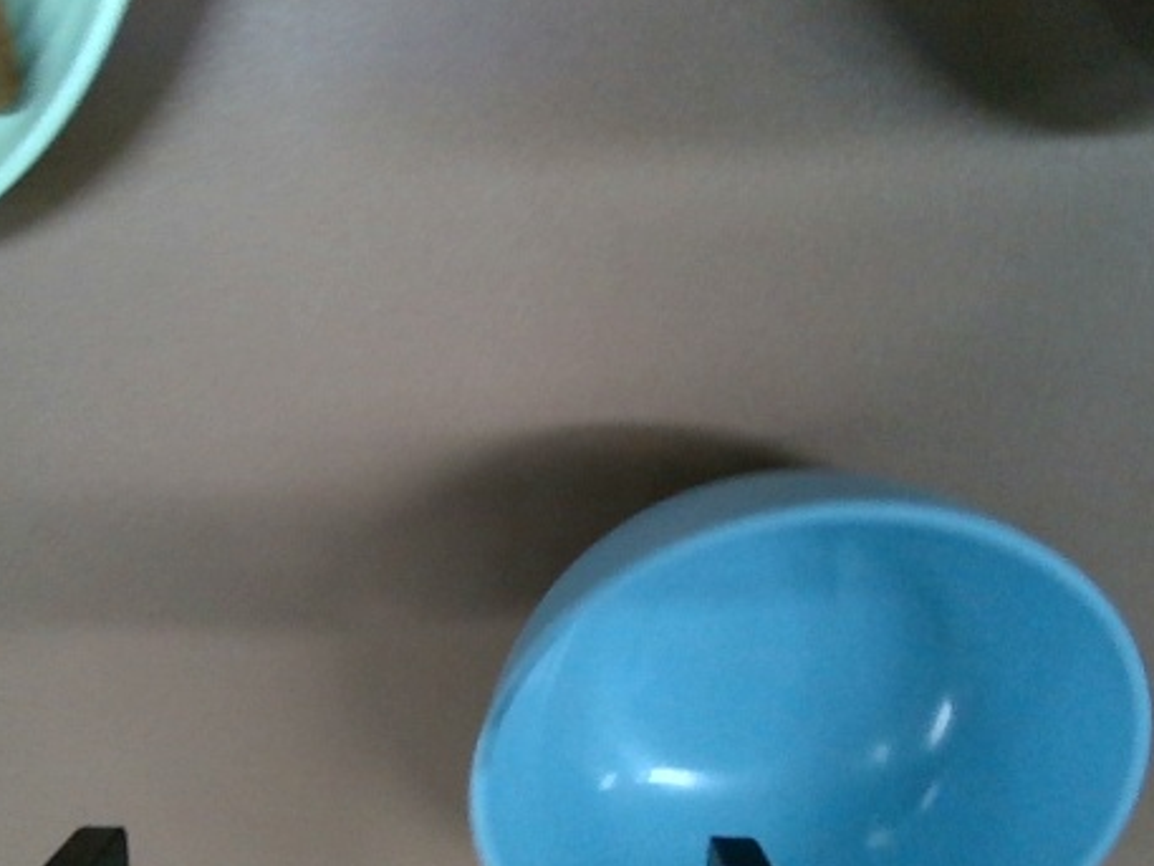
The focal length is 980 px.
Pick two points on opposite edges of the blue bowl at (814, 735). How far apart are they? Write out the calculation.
Actual size ≈ 13.3 cm
Edge pixels: (471, 777), (1150, 690)
Size in the image = √((1150 - 471)² + (777 - 690)²) = 685 px
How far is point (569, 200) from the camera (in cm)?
19.8
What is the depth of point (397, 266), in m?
0.205
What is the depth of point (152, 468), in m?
0.228
